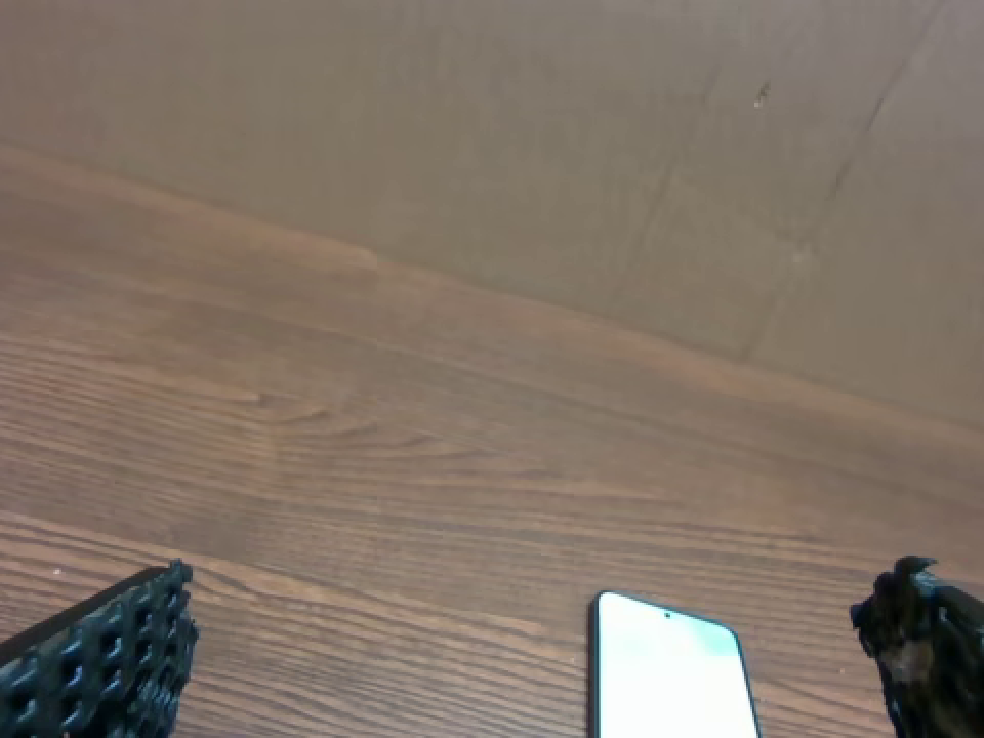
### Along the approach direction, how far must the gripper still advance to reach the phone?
5.3 in.

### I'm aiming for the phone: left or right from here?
Right.

